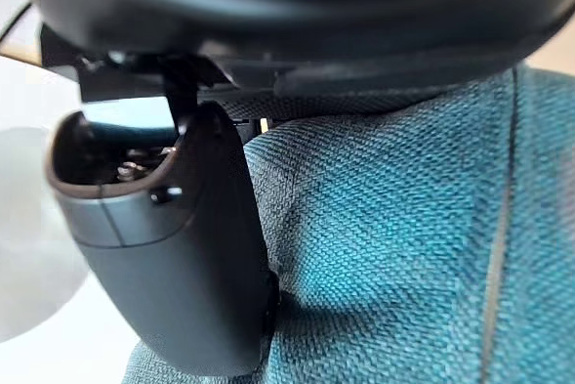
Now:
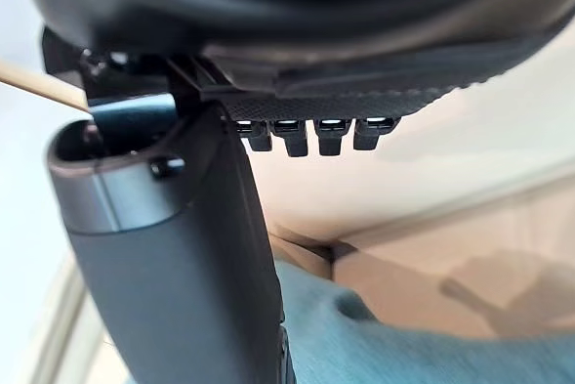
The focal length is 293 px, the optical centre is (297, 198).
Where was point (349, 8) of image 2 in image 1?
on the gripper
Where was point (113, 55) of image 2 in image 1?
on the gripper
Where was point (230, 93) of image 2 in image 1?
on the gripper
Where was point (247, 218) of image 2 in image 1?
on the gripper
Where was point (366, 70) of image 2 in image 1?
on the gripper
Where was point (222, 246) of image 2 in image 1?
on the gripper
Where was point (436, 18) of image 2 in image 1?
on the gripper
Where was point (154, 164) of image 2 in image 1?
on the gripper
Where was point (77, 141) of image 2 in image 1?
on the gripper
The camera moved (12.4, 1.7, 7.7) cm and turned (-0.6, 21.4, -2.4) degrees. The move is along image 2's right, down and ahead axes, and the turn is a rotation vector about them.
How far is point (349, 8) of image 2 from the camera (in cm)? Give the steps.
Same point in image 1: it moves with the camera, so can't triangulate
Depth by eye: about 4.2 cm
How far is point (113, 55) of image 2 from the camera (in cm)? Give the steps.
Same point in image 1: it moves with the camera, so can't triangulate
Depth by eye: about 4.9 cm
